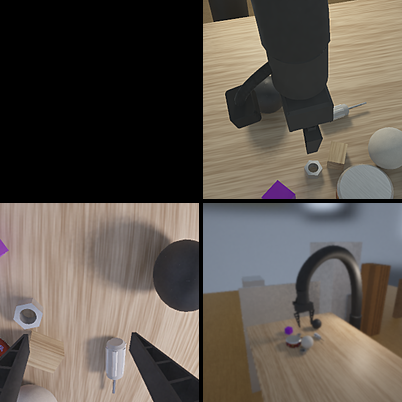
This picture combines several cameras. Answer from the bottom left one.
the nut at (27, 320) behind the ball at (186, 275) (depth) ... 4.0 centimetres.
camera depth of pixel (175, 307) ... 15.9 centimetres.
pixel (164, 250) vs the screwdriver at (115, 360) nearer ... Pixel (164, 250).
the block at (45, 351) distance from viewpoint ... 17.4 centimetres.
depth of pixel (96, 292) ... 18.7 centimetres.
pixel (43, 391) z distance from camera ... 19.8 centimetres.
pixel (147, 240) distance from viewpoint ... 17.8 centimetres.
